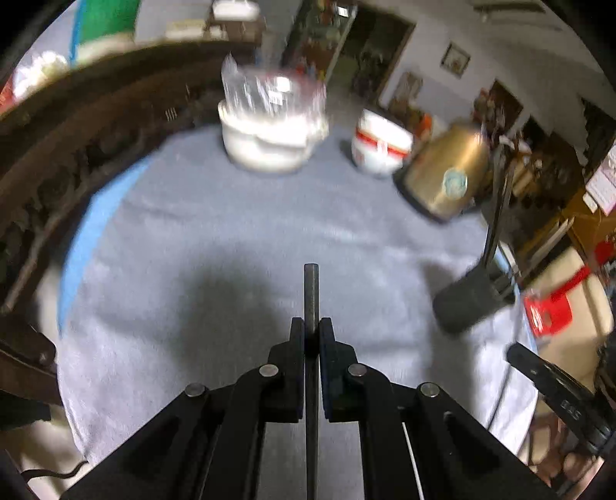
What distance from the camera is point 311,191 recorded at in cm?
37.9

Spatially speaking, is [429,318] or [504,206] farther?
[429,318]

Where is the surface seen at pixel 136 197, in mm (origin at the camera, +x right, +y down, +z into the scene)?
(-242, -94, 262)

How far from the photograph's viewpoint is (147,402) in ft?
0.487

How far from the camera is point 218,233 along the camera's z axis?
27.7 centimetres

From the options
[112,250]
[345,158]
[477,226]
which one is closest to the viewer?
[112,250]

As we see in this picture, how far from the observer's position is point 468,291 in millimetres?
253

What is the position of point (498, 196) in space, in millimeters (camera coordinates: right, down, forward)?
(206, -72, 185)

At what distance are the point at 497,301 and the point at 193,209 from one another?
409mm

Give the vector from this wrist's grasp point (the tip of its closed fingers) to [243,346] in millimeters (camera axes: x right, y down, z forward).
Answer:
(-60, 44, 81)

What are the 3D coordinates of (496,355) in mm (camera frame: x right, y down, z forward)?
(337, 162, 295)

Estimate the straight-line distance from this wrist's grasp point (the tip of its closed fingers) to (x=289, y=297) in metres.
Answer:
0.128

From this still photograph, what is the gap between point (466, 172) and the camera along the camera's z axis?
0.351m

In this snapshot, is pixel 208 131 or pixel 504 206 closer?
pixel 504 206

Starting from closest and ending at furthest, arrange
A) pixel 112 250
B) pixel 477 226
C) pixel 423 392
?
pixel 423 392, pixel 112 250, pixel 477 226

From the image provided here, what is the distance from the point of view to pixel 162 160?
0.320m

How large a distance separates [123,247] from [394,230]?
0.408m

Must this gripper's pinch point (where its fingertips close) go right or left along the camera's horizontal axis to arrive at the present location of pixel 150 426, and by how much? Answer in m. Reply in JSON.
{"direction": "left", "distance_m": 0.046}

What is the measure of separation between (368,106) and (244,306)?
14.924ft

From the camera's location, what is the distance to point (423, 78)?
2912 mm

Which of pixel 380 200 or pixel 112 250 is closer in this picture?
pixel 112 250

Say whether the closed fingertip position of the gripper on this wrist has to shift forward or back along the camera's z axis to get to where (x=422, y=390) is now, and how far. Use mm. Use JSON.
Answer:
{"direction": "back", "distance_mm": 66}

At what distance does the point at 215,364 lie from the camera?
193mm

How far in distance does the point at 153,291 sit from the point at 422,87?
16.121ft

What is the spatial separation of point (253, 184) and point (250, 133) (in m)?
0.083

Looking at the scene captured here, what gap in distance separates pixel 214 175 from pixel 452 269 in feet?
1.460

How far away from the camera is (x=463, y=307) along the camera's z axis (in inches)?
10.29
